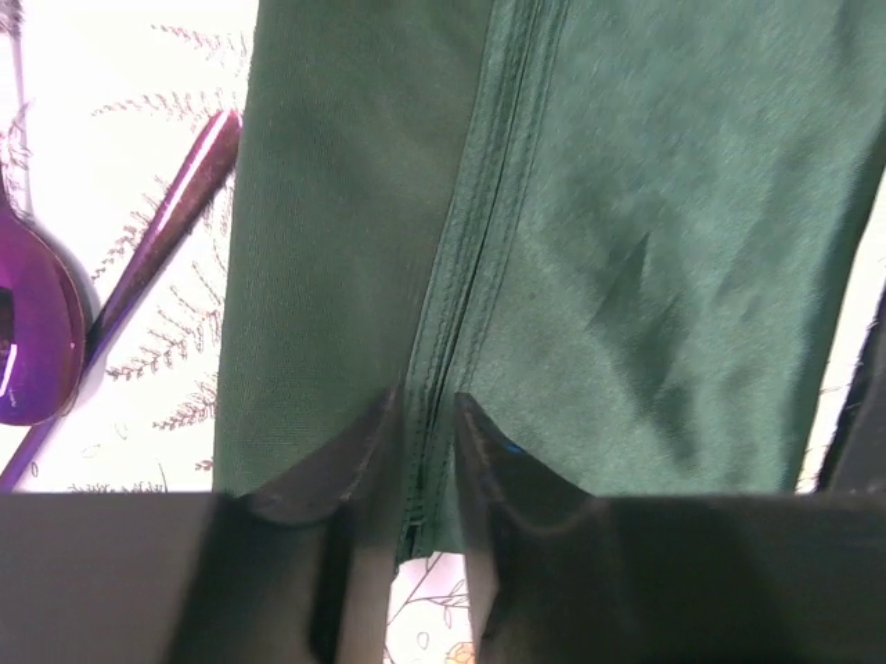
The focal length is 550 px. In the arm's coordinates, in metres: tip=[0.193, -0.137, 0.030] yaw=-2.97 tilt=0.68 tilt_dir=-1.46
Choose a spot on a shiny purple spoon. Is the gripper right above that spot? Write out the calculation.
Shiny purple spoon: pixel (204, 172)
Going straight down, the gripper lands at: (426, 399)
Error right in the image ≈ -0.060 m
Error up in the image ≈ 0.062 m
Image right, in the arm's axes = (cos(yaw), sin(yaw)) = (cos(-2.97), sin(-2.97)) = (-0.985, -0.171)
Image up, in the arm's axes = (-sin(yaw), cos(yaw)) = (0.171, -0.985)
Move = error right × image right + error up × image up = -0.060 × (-0.985, -0.171) + 0.062 × (0.171, -0.985) = (0.070, -0.051) m
Target = tip + move = (0.193, -0.137) + (0.070, -0.051) = (0.263, -0.188) m
Distance to move = √(0.070² + (-0.051)²) = 0.087 m
Lined up (within 0.02 m)? 0.087 ≥ 0.02, so no
